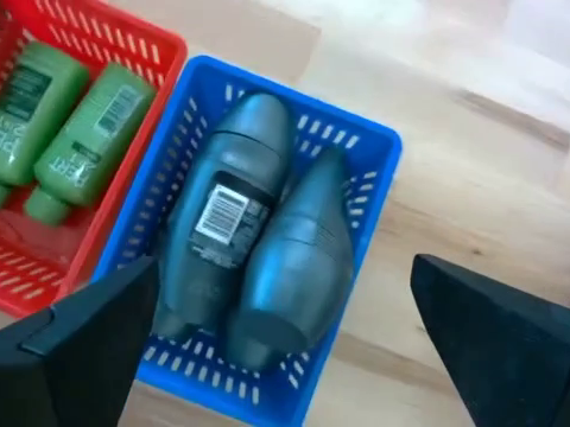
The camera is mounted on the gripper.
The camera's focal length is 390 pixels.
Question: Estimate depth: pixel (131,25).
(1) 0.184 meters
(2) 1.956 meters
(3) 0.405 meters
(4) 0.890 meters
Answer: (1)

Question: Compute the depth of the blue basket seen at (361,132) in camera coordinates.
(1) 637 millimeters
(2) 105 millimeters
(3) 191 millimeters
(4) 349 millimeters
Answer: (3)

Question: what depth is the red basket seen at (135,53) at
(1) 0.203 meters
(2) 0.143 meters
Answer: (1)

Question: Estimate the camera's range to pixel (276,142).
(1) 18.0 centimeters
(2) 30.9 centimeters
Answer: (1)

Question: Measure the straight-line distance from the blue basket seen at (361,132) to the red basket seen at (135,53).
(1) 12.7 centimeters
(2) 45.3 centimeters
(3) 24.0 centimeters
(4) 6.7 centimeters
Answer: (1)

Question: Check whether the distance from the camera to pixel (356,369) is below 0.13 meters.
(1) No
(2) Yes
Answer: (1)

